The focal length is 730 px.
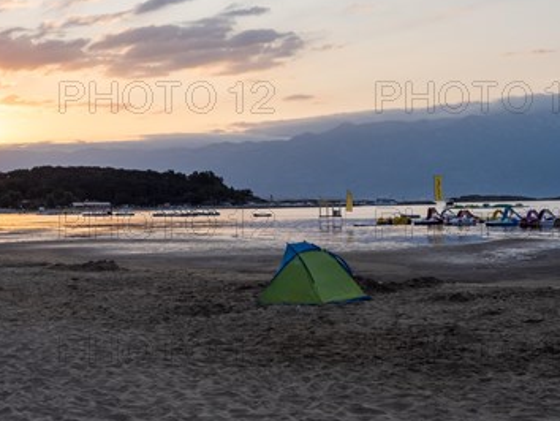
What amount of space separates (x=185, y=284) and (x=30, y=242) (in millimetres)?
32221

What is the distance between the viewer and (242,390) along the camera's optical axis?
30.5 feet

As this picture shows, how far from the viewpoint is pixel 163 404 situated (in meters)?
8.57

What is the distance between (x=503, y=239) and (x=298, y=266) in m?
31.4

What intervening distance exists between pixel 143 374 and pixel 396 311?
6924mm

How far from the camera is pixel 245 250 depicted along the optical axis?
38.3 meters

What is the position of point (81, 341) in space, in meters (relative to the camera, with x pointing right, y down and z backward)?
(-3.36, 2.22, -12.24)

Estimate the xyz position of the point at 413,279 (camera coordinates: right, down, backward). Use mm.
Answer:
(3713, 1921, -21038)

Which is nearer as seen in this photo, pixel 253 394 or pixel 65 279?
pixel 253 394

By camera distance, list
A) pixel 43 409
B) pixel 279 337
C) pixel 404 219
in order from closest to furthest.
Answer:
pixel 43 409
pixel 279 337
pixel 404 219

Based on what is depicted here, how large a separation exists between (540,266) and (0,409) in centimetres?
2364

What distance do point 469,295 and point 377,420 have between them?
32.9 ft

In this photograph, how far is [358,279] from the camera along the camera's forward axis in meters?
19.5

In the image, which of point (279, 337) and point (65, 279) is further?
point (65, 279)

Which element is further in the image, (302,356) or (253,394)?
(302,356)

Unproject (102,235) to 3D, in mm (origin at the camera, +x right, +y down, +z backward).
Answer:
(-14751, 2058, -59694)

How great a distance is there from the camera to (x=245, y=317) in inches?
581

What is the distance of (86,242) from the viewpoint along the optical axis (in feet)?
159

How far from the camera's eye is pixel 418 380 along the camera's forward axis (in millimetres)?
9689

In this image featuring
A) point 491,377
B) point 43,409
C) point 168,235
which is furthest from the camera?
point 168,235

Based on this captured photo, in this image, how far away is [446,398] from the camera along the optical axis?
895 centimetres

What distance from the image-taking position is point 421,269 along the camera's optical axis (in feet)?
91.3

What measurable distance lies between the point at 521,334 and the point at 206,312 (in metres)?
6.21
